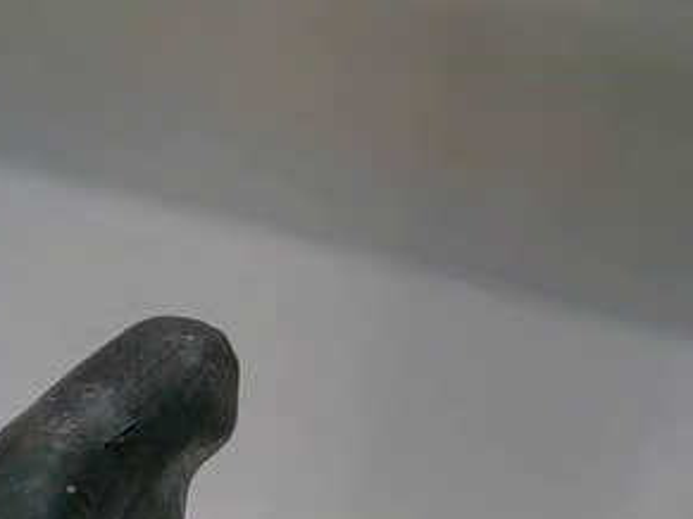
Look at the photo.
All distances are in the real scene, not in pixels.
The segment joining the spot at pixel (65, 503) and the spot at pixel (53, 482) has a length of 0.2 centimetres.
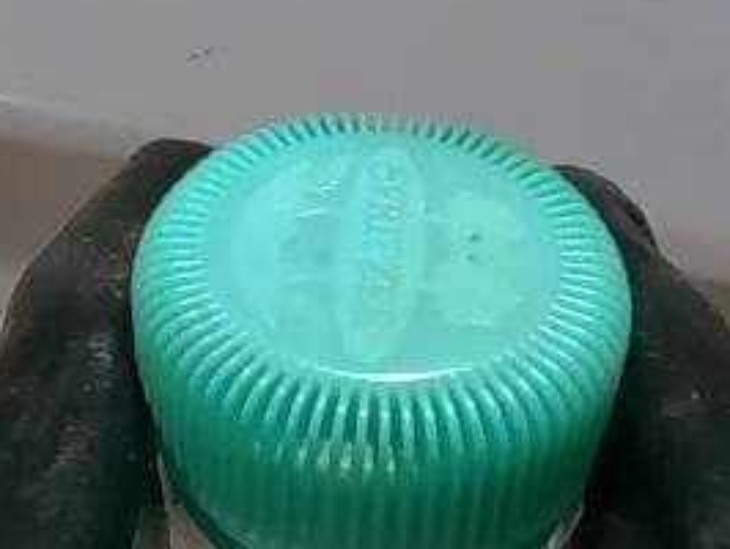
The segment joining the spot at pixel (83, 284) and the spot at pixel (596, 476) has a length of 3.6 centimetres.
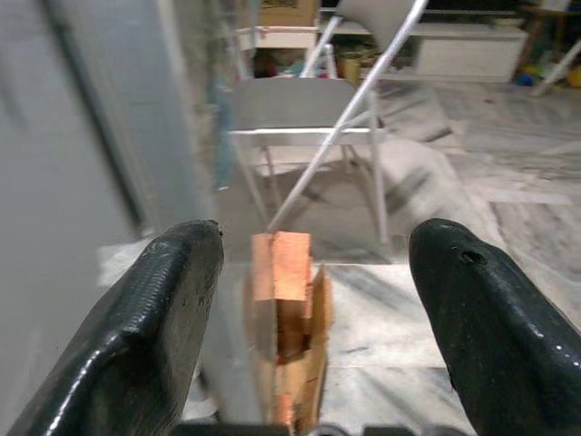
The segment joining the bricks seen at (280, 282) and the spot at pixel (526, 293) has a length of 77.2 centimetres.
